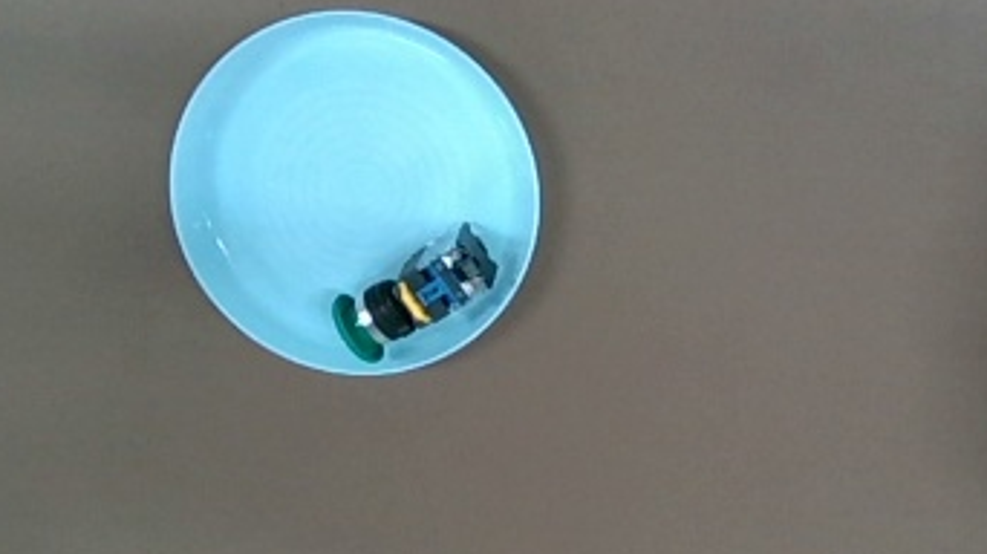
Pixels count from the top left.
Question: Is the plate's width bigger than 3 in? (Y/N)
Answer: Y

